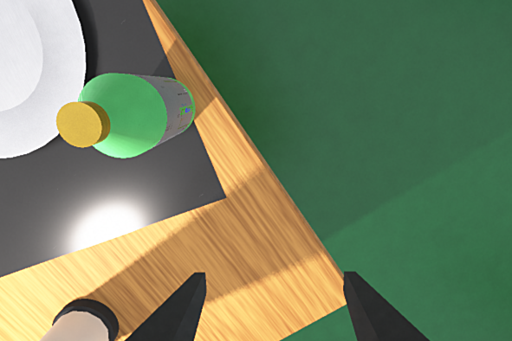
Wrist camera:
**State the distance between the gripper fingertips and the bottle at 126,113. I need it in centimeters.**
Around 17.8 cm, I'd say.

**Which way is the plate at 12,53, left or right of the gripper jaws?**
Left for the plate at 12,53.

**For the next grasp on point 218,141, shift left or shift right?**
My answer: left.

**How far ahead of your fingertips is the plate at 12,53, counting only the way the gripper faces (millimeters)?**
Approximately 286 mm.

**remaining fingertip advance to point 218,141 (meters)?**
0.293 m more.

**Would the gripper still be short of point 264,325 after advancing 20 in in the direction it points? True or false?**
False.

